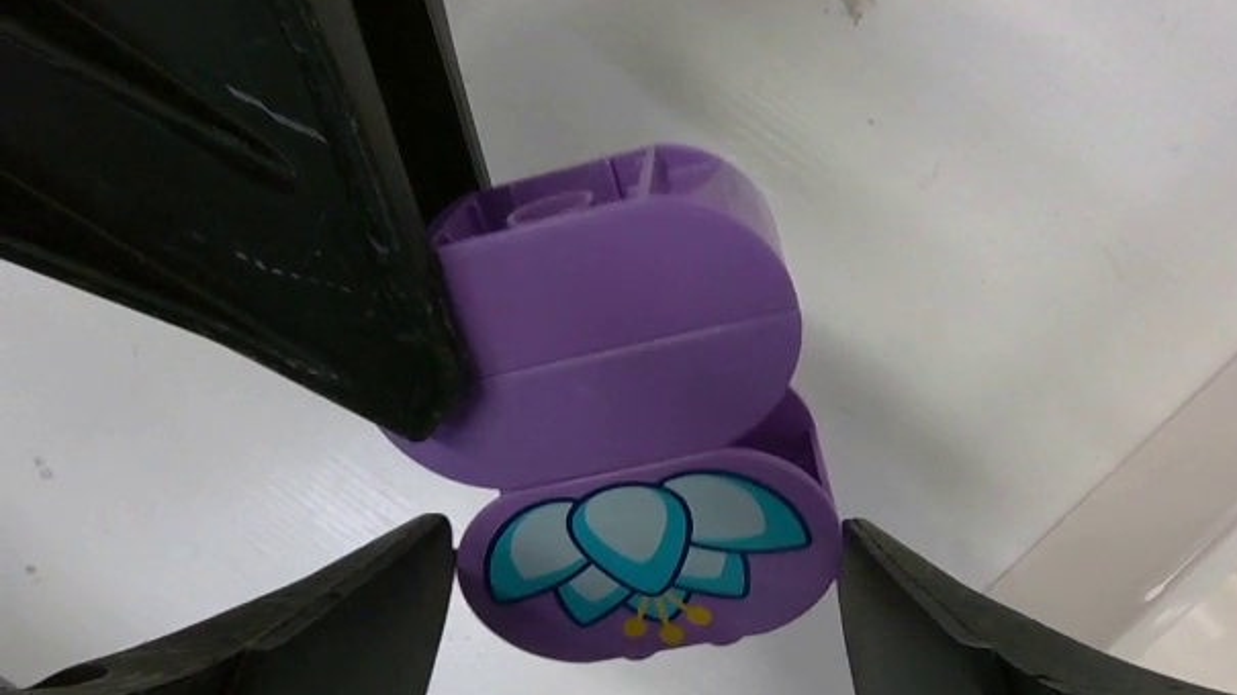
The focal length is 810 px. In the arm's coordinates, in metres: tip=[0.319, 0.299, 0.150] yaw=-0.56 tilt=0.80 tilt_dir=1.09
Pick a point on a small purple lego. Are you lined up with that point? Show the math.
Small purple lego: at (643, 438)
Where the gripper would land, going straight down: (640, 536)
Gap right in the image ≈ 0.004 m
Gap up in the image ≈ 0.020 m
Image right, in the arm's axes = (cos(yaw), sin(yaw)) = (cos(-0.56), sin(-0.56)) = (0.847, -0.531)
Image up, in the arm's axes = (-sin(yaw), cos(yaw)) = (0.531, 0.847)
Move = gap right · image right + gap up · image up = 0.004 · (0.847, -0.531) + 0.020 · (0.531, 0.847) = (0.014, 0.015) m
Target = tip + move = (0.319, 0.299) + (0.014, 0.015) = (0.333, 0.314) m
Length of the move = √(0.014² + 0.015²) = 0.021 m
Lined up (within 0.02 m)? 0.021 ≥ 0.02, so no
